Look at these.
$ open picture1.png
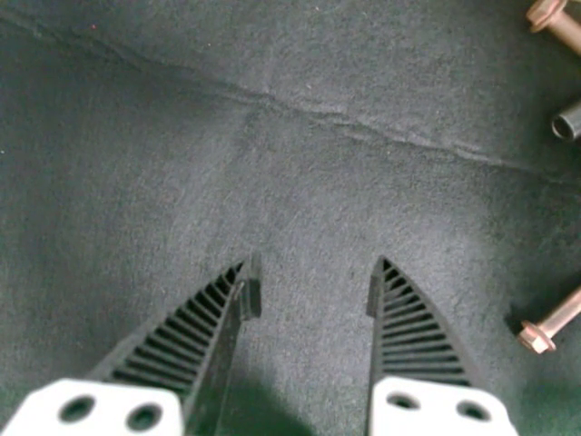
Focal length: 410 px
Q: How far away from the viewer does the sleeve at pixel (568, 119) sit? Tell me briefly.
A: 207 mm from the camera.
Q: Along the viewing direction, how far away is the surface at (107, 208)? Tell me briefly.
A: Approximately 229 mm.
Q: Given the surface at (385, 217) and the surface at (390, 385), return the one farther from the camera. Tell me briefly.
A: That would be the surface at (385, 217).
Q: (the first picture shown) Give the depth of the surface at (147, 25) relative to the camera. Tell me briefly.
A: It's about 219 mm away.
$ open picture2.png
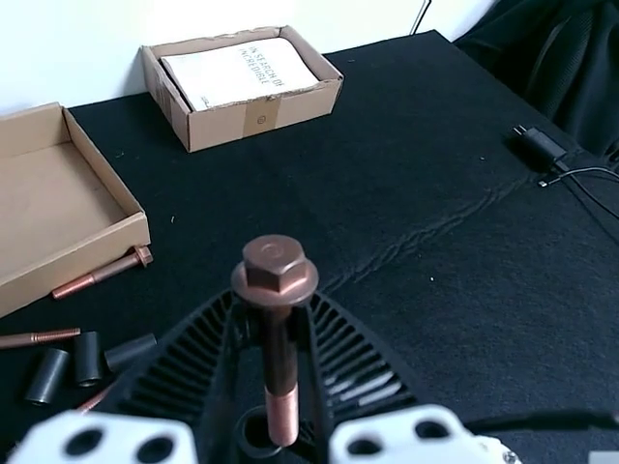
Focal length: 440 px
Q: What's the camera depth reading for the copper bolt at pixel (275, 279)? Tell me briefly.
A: It's 108 mm away.
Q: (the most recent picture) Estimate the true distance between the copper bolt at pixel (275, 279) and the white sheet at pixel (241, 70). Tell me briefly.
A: Approximately 341 mm.
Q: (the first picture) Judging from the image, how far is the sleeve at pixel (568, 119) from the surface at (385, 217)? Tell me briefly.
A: They're about 102 mm apart.
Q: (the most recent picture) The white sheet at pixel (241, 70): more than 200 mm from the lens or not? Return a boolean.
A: True
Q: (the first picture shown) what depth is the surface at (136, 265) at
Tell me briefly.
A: The surface at (136, 265) sits about 232 mm away.
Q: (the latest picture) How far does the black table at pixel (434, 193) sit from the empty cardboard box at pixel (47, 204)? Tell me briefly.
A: 337 mm
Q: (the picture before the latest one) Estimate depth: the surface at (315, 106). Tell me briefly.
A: Approximately 221 mm.
